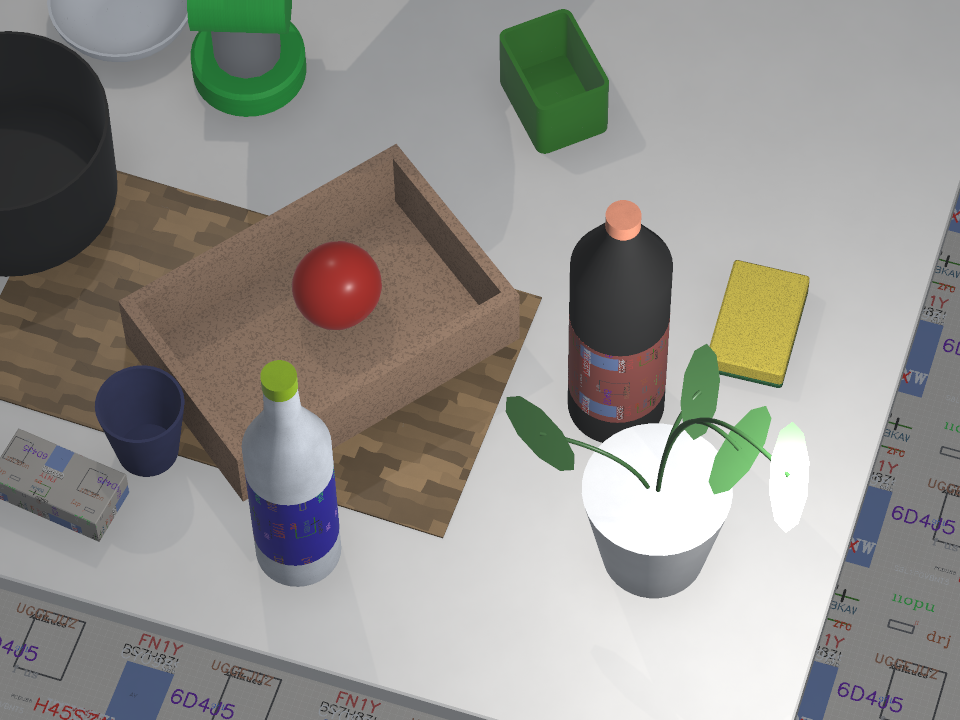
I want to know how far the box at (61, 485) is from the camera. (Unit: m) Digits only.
3.26
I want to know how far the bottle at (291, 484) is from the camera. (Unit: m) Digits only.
3.08
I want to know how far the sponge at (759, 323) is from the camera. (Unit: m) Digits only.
3.35
